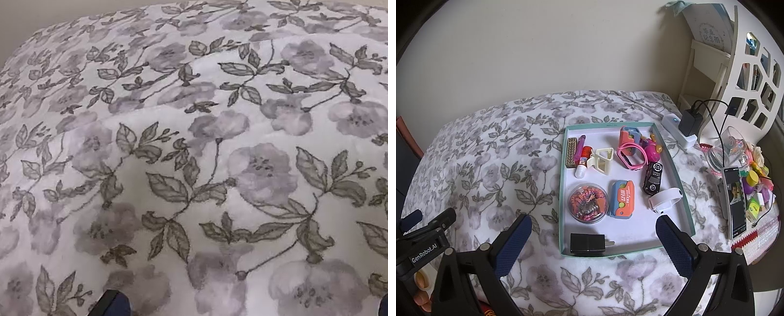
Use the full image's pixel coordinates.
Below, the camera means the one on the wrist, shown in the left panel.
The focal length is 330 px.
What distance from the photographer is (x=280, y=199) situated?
0.292 m

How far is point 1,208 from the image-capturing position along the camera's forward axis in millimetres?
393

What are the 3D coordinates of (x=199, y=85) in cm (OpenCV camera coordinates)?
(0.5, -9.5, 42.6)

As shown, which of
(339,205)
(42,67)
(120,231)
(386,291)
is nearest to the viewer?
(386,291)

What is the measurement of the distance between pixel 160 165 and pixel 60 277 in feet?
0.519

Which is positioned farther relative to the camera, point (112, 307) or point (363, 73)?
point (363, 73)

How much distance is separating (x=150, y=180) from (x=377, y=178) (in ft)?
0.755

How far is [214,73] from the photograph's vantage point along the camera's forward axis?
43.4 centimetres

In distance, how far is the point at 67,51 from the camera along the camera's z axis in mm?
623

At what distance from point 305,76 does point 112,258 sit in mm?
306

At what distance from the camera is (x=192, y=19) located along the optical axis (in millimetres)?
553

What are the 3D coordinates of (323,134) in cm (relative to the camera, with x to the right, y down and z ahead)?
(13.4, -2.7, 32.6)

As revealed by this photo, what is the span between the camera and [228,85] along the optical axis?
410 mm

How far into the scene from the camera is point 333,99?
353mm

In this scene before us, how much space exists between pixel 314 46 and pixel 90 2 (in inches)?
21.95

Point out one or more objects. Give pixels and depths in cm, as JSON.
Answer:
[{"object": "white blanket", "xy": [200, 167], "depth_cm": 33.9}]

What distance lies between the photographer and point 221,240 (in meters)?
0.282
